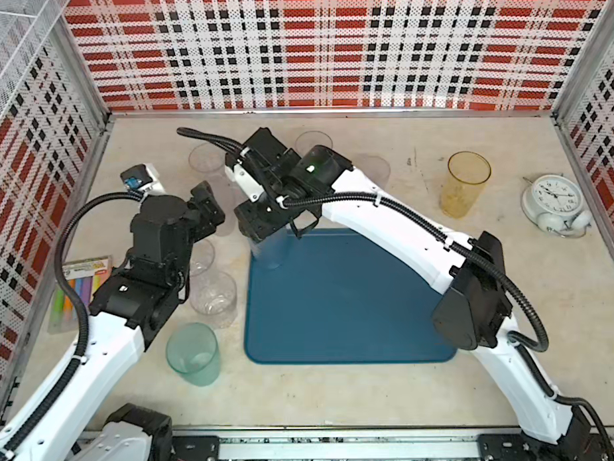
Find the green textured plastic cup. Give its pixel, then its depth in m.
(193, 355), 0.849 m
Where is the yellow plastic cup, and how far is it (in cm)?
(466, 176), 93.3 cm
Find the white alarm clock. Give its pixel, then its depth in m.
(553, 203), 1.009 m
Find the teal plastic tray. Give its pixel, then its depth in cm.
(312, 296), 91.1 cm
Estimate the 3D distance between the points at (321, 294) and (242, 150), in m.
0.388
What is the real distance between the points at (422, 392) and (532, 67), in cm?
79.6
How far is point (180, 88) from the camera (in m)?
1.231
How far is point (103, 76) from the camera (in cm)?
118.6
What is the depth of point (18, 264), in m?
0.933
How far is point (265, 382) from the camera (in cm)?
83.3
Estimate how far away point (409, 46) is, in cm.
114.6
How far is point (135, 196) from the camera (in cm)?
66.0
